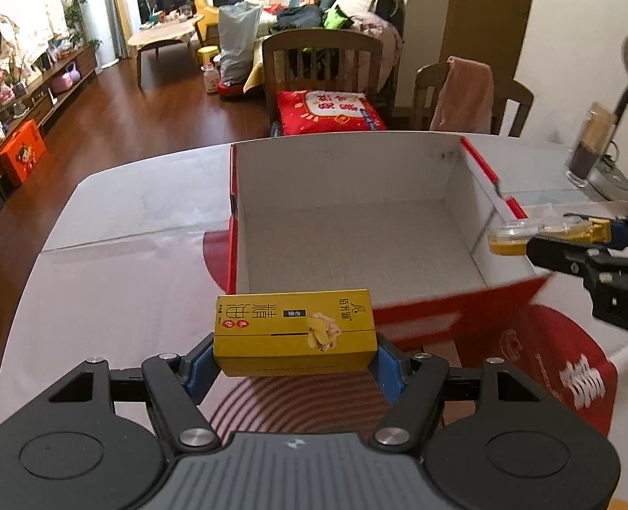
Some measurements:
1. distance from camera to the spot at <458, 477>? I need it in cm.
about 4.5 centimeters
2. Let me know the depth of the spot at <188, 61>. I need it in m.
about 3.097 meters
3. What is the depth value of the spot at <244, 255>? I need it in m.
about 0.331 meters
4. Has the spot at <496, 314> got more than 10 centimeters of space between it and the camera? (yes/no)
yes
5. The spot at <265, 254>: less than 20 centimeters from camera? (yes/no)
no
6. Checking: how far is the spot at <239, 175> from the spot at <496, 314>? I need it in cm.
about 31.1 centimeters
